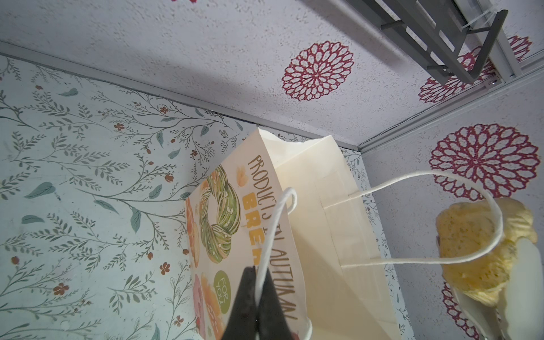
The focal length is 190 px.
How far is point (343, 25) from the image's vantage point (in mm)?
368

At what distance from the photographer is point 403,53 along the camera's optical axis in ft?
1.436

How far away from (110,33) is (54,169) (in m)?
0.236

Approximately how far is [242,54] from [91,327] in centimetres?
49.4

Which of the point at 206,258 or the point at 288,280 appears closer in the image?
the point at 288,280

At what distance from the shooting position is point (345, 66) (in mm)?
457

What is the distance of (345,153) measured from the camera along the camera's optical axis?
2.373 feet

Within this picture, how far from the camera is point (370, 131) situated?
0.747 m

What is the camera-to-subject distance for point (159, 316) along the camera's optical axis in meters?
0.298

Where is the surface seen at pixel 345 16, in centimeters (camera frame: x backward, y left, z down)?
(-35.4, -16.8, -26.6)

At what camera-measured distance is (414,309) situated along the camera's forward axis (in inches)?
24.87

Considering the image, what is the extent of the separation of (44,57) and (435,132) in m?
1.029

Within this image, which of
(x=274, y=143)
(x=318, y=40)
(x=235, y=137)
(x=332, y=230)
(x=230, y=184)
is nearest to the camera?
(x=274, y=143)

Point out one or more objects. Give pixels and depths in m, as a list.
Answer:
- knotted fake bread (471,250): 0.176 m

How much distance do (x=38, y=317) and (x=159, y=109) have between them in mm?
350

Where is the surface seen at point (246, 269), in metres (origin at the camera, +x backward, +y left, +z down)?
(-0.090, 0.005, 0.045)

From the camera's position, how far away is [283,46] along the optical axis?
0.398 meters

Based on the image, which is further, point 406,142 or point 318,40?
point 406,142
